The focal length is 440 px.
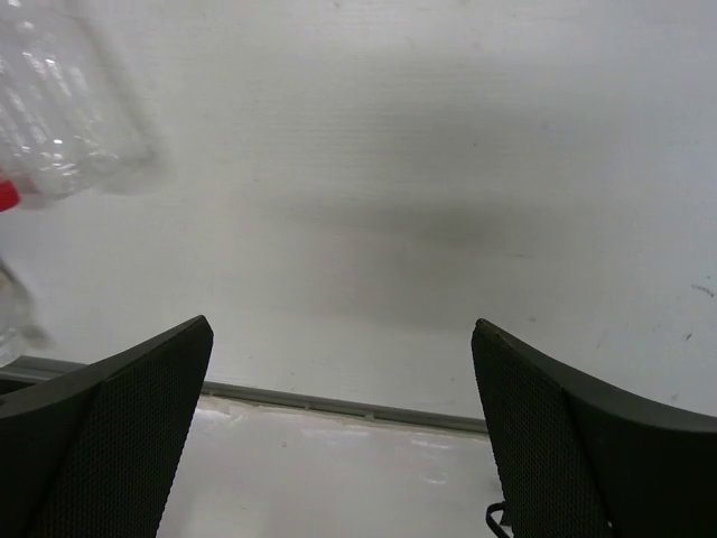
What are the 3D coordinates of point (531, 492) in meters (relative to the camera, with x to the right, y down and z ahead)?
(0.039, 0.048, 0.097)

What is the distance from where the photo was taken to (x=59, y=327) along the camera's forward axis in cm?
40.4

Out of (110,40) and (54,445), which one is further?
(110,40)

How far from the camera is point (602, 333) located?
301 mm

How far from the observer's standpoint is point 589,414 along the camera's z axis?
0.073m

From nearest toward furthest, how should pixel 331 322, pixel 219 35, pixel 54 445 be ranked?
pixel 54 445, pixel 219 35, pixel 331 322

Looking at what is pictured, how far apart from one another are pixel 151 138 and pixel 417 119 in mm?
173

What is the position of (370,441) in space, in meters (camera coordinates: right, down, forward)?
(0.010, 0.151, 0.401)

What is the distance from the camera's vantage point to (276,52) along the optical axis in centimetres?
24.4

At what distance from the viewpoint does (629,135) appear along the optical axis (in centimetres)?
23.4

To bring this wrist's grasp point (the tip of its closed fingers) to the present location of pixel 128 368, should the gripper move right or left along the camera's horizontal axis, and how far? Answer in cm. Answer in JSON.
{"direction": "left", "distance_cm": 4.6}

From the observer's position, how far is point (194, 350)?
5.32 inches

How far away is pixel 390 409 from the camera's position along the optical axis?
38.0 cm

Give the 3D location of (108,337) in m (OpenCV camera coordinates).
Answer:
(-0.230, 0.057, 0.399)

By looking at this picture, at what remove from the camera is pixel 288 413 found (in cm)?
40.2

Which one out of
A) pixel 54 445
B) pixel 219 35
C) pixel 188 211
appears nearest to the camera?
pixel 54 445

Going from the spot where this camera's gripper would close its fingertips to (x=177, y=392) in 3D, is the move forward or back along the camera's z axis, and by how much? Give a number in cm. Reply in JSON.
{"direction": "back", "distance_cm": 2.6}

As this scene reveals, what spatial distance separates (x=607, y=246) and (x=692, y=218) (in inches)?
1.80

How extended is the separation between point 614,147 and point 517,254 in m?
0.081

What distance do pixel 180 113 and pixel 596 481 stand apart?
0.940 ft

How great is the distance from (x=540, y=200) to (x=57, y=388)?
25.2cm

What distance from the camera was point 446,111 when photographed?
0.244 m

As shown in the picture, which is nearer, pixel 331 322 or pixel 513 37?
pixel 513 37

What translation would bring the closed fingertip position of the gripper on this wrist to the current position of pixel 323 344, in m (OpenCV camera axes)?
(-0.022, 0.039, 0.204)

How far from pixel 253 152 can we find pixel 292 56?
0.210 feet

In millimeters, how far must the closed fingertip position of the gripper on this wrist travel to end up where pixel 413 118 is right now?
151
